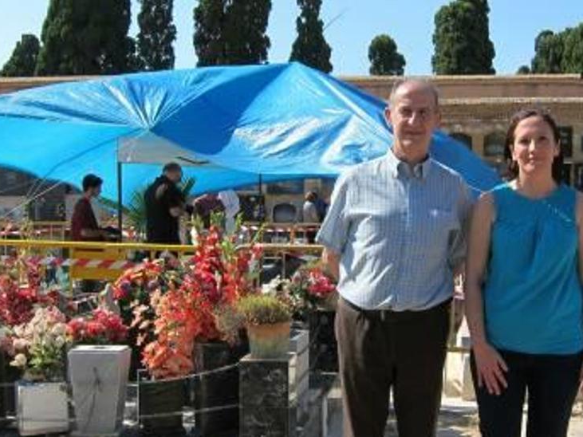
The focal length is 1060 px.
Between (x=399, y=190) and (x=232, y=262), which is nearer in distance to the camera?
(x=399, y=190)

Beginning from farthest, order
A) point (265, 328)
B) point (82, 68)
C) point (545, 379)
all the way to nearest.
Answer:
1. point (82, 68)
2. point (265, 328)
3. point (545, 379)

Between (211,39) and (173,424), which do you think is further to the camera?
(211,39)

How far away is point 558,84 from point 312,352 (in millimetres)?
26646

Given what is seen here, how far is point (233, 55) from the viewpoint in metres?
41.8

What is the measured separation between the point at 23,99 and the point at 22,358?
194 inches

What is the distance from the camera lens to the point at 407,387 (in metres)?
3.53

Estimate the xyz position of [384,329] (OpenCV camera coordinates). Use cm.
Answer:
(31, 37, 348)

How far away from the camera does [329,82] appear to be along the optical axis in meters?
9.66

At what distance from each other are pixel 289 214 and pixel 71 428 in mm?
20935

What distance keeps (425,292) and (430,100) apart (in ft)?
2.10

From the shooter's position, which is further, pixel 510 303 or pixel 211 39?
pixel 211 39

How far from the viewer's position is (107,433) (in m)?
4.98

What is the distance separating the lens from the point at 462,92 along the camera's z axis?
31141 mm

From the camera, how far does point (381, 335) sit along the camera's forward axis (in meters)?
3.48

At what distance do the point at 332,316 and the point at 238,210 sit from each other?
8.15 m

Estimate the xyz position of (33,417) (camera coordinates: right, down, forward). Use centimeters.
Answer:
(-121, 93, 506)

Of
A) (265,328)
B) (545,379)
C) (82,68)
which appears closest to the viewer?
(545,379)

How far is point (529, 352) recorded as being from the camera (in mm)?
3303

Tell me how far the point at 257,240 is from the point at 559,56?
56662 millimetres

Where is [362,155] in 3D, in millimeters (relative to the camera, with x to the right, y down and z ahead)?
(555, -490, 8255)

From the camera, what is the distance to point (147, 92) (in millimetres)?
9409

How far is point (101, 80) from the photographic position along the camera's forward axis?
32.1 ft
